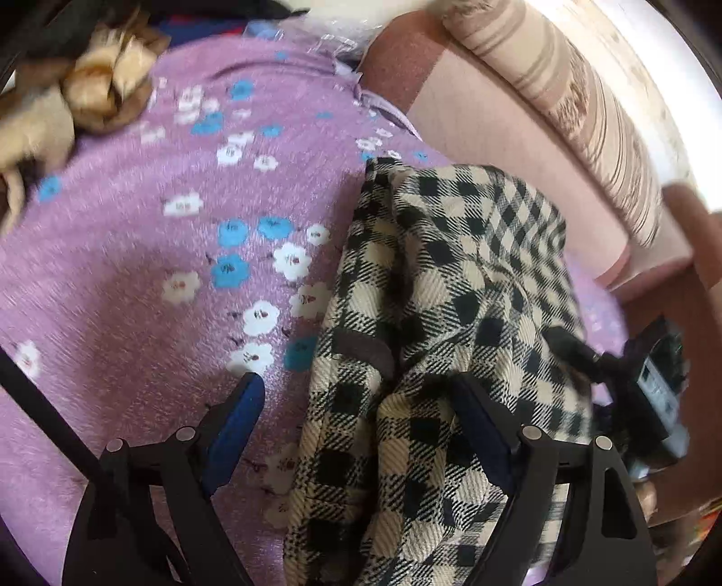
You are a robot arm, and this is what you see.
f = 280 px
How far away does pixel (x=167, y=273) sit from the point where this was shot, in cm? approximately 12.1 cm
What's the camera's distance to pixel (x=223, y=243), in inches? approximately 5.7 in
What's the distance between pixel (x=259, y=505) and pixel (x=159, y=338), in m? approximately 0.092 m
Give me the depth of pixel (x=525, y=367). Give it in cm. approximately 11.3 cm
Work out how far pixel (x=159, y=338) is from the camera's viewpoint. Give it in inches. approximately 4.2 in
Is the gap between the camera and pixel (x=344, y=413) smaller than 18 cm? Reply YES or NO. YES
